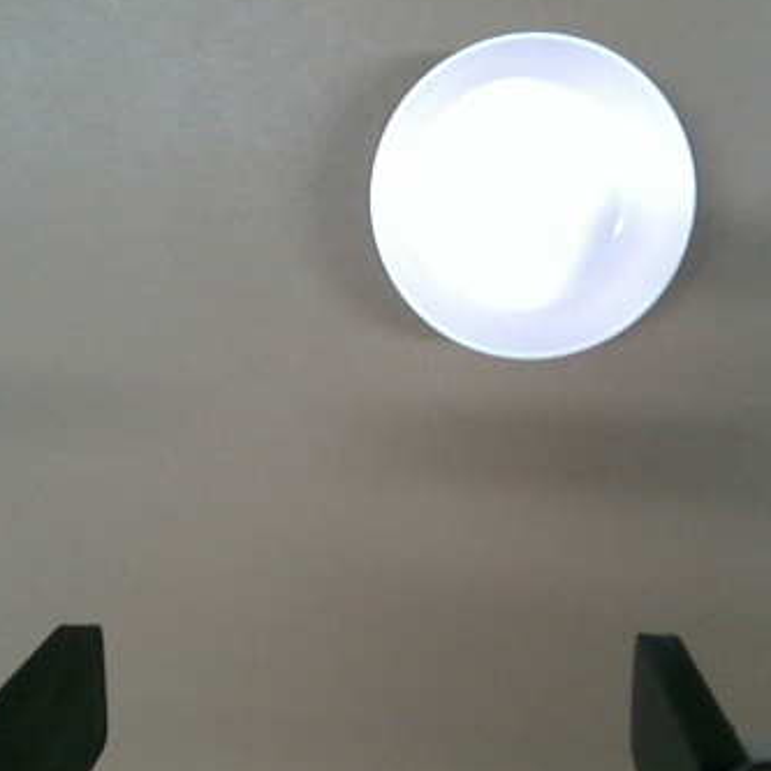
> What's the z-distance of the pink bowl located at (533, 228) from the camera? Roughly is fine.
15 inches
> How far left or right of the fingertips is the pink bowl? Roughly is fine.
2 inches to the right
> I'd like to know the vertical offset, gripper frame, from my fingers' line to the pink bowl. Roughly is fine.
4 inches up
